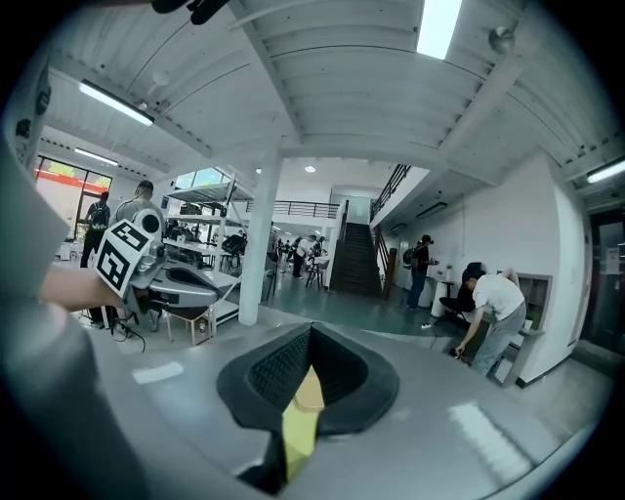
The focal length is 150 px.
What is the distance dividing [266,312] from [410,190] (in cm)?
336.5

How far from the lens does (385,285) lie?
3411 mm

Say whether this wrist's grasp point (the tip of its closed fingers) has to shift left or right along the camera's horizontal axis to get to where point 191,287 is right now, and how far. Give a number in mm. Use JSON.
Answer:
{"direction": "left", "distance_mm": 180}

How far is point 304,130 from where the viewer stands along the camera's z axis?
1.77 meters

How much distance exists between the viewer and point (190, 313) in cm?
115.0

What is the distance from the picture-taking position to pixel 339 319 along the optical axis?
78.69 inches

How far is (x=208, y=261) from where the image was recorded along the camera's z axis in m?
3.79

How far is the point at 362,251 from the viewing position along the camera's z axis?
16.915 ft

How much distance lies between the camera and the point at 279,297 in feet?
8.49

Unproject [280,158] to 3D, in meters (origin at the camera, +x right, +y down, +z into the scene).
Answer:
(-0.492, -1.404, 2.041)

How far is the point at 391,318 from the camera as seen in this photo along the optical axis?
216.9cm

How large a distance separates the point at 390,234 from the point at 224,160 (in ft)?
20.73

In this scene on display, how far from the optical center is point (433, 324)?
1.92 meters

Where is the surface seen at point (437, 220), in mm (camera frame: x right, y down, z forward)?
(3346, -782, 3199)

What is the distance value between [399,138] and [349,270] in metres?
3.47

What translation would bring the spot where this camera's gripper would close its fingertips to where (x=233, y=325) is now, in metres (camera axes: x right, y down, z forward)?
(-1.101, 1.021, 1.690)

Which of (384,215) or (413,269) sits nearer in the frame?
(413,269)

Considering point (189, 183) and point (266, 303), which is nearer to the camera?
point (266, 303)

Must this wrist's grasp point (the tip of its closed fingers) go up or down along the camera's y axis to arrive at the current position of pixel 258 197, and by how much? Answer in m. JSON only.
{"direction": "up", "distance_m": 0.783}

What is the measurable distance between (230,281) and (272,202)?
127.8 cm

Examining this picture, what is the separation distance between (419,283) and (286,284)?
2997 mm

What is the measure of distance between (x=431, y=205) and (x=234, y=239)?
450.3 centimetres

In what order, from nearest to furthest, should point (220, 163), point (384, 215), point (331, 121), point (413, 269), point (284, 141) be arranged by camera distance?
point (331, 121) < point (284, 141) < point (220, 163) < point (413, 269) < point (384, 215)

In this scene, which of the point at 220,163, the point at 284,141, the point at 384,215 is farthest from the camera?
the point at 384,215

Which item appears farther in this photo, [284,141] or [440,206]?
[440,206]

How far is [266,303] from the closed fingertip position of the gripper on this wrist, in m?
2.36

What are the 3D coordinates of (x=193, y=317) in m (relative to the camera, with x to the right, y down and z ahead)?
(-1.148, 0.663, 1.121)
